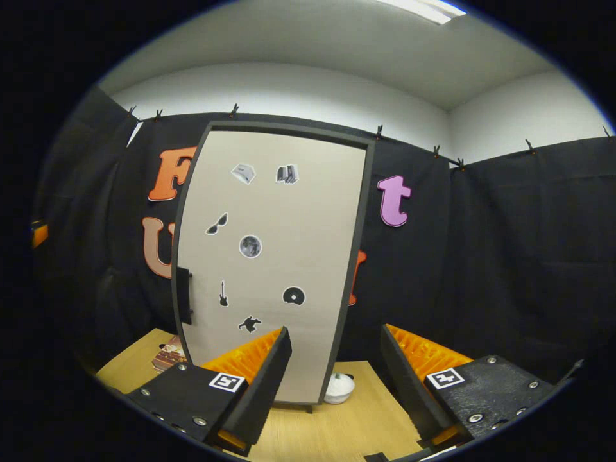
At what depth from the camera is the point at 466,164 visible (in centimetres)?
100.9

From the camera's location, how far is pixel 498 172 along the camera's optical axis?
70.2 cm

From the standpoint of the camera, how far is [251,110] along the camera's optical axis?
1.198 meters

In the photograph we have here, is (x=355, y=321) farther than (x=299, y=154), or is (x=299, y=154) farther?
(x=355, y=321)

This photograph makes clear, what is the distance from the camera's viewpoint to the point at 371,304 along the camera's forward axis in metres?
1.001

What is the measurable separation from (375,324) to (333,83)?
2072mm

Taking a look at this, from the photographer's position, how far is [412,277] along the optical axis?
1.014 metres

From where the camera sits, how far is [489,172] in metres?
0.779

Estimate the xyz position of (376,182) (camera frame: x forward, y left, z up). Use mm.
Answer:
(1049, -372, 304)

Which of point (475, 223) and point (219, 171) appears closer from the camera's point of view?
point (219, 171)

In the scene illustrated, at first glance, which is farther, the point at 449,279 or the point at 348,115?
the point at 348,115

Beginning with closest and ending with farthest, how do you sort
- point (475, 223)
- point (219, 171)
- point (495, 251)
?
point (219, 171), point (495, 251), point (475, 223)

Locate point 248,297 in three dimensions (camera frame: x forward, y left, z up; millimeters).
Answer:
(418, 136, -164)

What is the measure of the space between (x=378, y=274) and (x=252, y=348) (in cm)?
100.4

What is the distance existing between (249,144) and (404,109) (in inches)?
66.38

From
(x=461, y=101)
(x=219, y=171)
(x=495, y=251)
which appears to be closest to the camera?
(x=219, y=171)

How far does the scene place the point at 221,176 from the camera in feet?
1.349

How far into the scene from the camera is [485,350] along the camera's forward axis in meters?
0.471

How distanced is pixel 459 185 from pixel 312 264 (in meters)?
1.208

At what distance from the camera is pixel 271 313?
1.393 feet

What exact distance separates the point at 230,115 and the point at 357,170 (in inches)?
40.97

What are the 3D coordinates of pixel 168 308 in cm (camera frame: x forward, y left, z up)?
(90.0, 82.8, -49.3)

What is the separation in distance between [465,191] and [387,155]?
1.826 ft
